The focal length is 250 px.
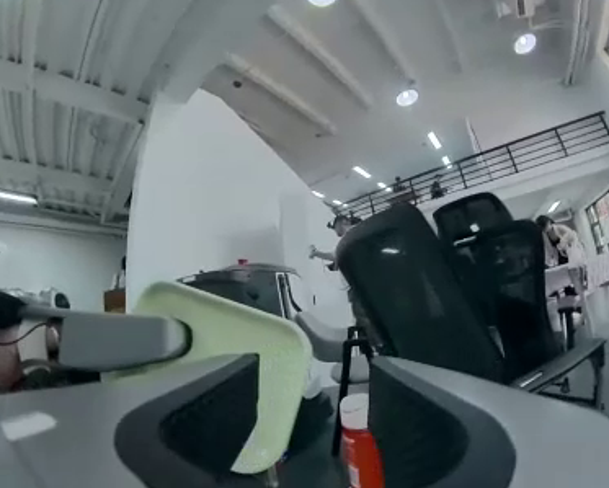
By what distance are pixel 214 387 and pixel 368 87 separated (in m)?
6.464

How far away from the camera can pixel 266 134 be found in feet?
20.082

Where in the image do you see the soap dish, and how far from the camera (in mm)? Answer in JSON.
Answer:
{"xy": [280, 369], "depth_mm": 120}

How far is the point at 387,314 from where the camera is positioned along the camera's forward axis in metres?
0.568

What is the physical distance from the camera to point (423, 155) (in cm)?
519.9

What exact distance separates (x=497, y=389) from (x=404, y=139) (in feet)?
20.693

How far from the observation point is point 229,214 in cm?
259.7

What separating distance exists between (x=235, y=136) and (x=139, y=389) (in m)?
3.335

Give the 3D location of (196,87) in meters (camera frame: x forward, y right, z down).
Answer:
(1.422, -0.743, -1.062)

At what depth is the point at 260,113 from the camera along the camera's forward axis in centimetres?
541.5

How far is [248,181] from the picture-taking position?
298.6cm

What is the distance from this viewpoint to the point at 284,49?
4104mm

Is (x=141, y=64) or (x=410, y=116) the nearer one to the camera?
(x=141, y=64)

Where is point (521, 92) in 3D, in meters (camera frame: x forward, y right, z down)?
(3.448, 4.418, -3.076)

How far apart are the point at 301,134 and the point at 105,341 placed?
6901mm

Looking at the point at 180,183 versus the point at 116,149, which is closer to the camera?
the point at 180,183

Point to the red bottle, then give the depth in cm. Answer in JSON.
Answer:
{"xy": [361, 457], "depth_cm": 28.0}

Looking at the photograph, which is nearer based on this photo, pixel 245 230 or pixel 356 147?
pixel 245 230

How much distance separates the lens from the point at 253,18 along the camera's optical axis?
100.4 cm
